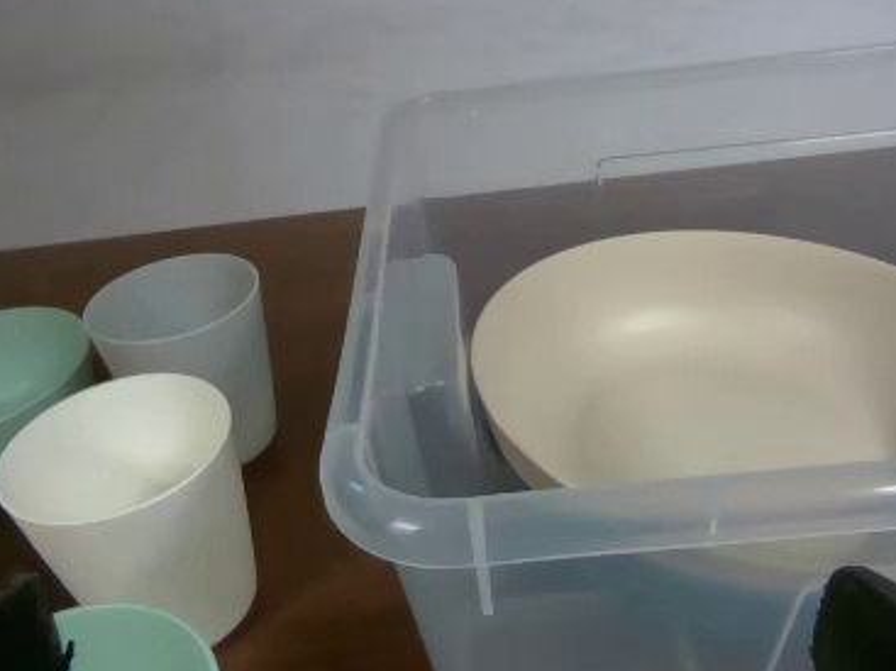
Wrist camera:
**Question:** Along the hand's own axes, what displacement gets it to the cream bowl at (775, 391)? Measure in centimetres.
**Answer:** 13.7 right; 9.5 down; 21.6 forward

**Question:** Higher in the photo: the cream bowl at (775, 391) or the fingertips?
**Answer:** The cream bowl at (775, 391)

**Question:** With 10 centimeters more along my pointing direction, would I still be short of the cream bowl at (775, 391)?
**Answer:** Yes

